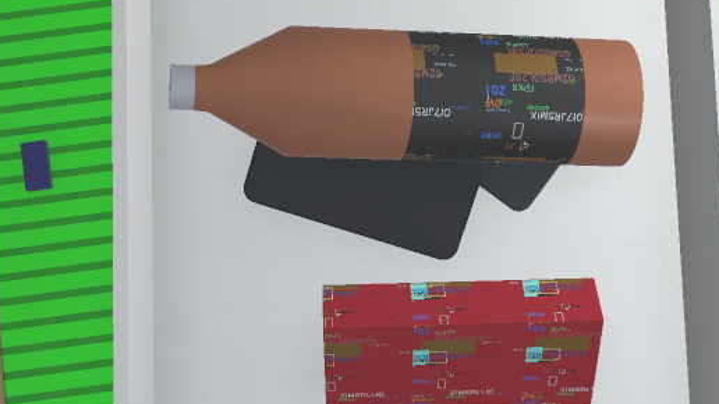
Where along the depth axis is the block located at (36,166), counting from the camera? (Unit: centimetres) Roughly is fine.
98 centimeters
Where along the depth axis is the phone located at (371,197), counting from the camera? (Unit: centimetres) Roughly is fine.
97 centimeters
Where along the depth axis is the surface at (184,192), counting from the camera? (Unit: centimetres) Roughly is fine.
99 centimeters
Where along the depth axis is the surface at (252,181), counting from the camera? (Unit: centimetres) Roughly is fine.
97 centimeters
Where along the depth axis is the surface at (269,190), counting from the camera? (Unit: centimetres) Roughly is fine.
97 centimeters
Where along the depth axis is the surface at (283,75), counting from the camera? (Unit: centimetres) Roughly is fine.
87 centimeters
